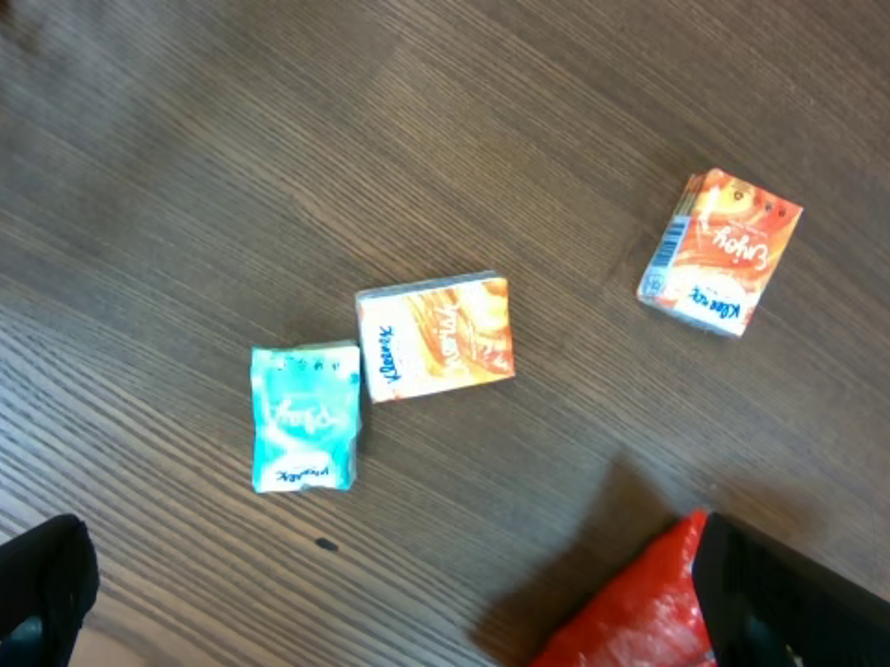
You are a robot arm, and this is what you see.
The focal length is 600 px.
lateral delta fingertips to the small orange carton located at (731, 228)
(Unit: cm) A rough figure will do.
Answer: right: 17 centimetres
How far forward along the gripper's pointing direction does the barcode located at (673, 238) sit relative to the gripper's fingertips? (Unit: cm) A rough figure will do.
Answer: 23 centimetres
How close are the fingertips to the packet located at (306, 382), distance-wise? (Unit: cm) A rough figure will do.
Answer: 18 centimetres
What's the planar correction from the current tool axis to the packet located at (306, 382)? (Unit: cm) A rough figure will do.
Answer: left: 4 centimetres, down: 7 centimetres
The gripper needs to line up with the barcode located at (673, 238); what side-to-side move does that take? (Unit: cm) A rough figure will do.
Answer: right: 14 centimetres
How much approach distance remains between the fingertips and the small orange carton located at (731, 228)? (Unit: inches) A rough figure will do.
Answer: 9 inches
